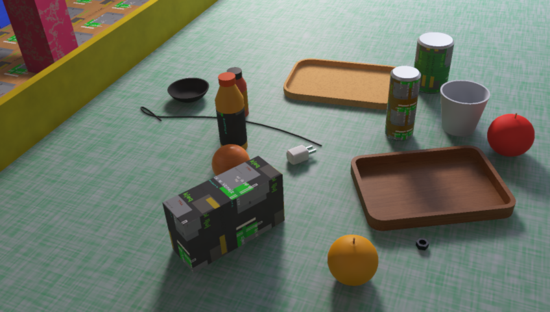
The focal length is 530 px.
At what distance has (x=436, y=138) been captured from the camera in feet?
3.308

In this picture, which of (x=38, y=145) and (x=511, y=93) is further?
(x=511, y=93)

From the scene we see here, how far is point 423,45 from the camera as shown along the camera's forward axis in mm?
1086

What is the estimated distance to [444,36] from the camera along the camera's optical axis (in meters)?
1.109

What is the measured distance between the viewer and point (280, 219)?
0.840 meters

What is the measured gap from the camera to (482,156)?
92.1 centimetres

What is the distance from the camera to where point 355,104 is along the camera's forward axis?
110.9 cm

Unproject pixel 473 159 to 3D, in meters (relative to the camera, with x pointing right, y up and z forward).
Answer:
(0.353, -0.006, 0.948)

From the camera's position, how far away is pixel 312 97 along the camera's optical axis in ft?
3.699

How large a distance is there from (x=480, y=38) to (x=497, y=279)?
78.9 centimetres

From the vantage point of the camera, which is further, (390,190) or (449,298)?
(390,190)

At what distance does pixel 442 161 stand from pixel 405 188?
0.106 metres

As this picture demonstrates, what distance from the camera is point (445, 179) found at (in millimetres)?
907

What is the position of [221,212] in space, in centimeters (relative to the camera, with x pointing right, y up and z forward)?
(-7.5, -7.8, 74.7)

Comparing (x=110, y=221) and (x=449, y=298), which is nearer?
(x=449, y=298)

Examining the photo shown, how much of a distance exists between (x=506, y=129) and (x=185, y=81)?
0.666 metres

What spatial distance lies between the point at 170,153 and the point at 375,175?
1.256 ft
